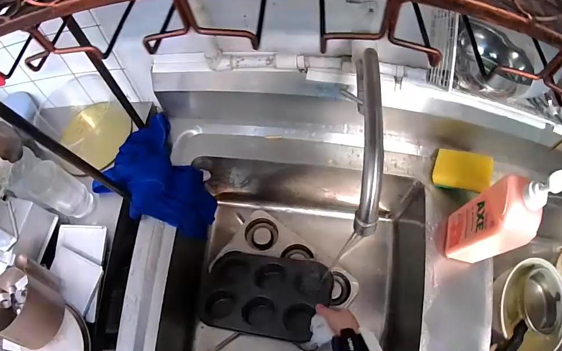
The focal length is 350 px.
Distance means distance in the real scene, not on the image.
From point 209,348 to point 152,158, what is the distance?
414mm

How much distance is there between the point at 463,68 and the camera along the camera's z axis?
1.225 feet

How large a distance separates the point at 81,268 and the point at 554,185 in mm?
731

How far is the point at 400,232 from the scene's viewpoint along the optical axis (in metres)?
0.797

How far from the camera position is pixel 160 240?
594 mm

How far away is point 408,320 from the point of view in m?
0.736

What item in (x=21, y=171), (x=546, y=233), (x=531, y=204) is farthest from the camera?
(x=546, y=233)

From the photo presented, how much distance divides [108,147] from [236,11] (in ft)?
1.443

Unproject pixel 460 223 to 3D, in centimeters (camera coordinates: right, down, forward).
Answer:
(30.0, 6.7, 53.0)

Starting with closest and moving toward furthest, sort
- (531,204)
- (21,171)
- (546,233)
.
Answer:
(531,204)
(21,171)
(546,233)

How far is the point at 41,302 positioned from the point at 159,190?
11.06 inches

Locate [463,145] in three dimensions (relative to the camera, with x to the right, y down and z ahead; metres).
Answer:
(0.375, -0.077, 0.658)

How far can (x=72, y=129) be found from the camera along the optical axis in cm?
70.3

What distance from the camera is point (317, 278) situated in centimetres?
68.7

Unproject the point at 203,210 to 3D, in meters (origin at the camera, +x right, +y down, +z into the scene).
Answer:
(-0.159, 0.070, 0.715)

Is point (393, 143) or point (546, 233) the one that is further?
point (546, 233)

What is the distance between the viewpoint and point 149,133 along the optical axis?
25.81 inches

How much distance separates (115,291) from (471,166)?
2.350ft

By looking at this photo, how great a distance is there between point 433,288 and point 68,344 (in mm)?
629

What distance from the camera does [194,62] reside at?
0.573 meters

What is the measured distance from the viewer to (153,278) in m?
0.566
